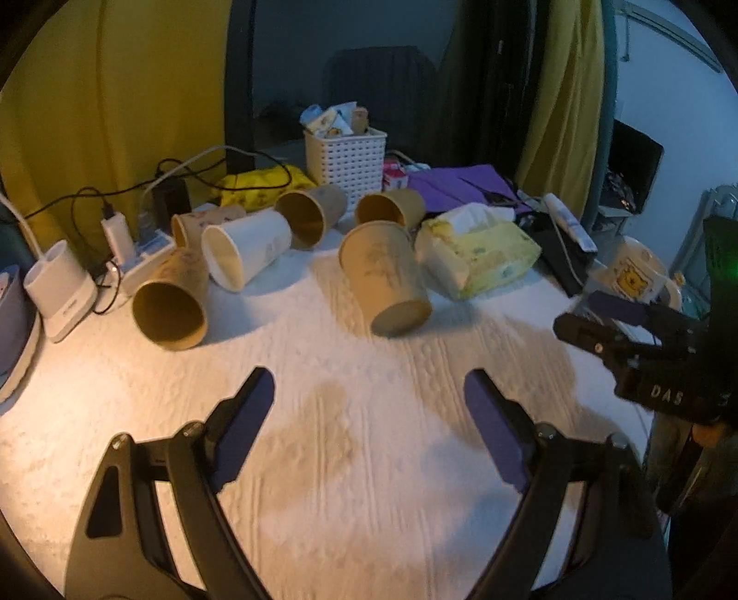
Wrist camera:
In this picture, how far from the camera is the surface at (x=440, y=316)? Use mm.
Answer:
258 mm
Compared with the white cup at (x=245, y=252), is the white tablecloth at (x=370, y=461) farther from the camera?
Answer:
no
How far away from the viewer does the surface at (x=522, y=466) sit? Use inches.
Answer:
2.5 in
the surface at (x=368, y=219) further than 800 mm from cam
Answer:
no
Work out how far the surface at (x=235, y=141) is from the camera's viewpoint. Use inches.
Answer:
13.2 in
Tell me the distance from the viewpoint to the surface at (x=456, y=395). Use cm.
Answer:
20.0 cm
